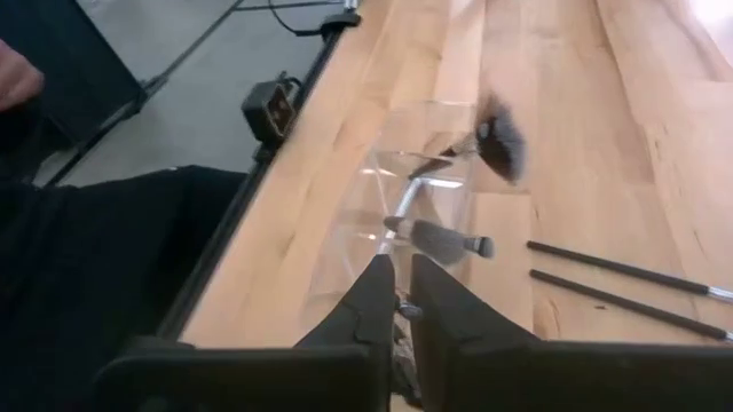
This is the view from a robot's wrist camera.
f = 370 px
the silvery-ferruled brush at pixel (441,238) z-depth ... 16.4 cm
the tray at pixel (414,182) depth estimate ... 32.8 cm
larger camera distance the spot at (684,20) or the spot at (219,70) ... The spot at (219,70)
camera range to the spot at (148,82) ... 239.2 cm
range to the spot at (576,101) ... 36.1 cm
